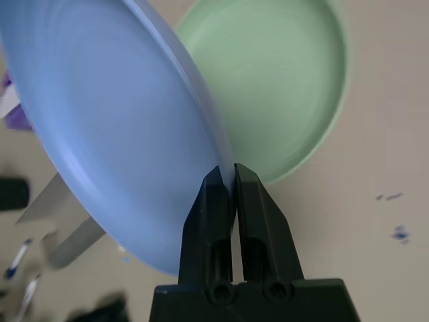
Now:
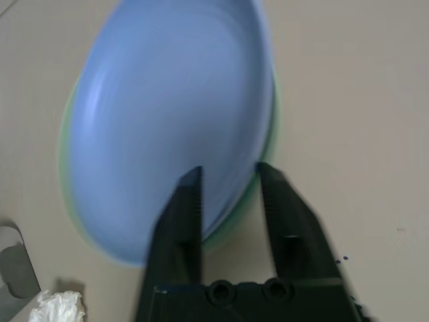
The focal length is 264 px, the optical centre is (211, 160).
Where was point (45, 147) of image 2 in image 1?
hidden
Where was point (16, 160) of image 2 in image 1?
hidden
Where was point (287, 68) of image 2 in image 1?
[359, 32]
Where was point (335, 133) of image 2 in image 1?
[399, 89]
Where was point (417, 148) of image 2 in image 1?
out of view
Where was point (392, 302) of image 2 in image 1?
out of view
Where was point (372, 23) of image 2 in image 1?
out of view
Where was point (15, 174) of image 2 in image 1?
hidden
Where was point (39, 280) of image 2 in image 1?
hidden
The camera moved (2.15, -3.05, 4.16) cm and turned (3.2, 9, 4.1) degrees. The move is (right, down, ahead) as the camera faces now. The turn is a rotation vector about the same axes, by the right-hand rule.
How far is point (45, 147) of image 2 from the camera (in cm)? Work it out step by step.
In image 1: hidden, so can't triangulate
Depth by eye ≈ 28.3 cm
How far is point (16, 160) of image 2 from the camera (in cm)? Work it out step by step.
In image 1: hidden, so can't triangulate
Depth by eye ≈ 30.3 cm
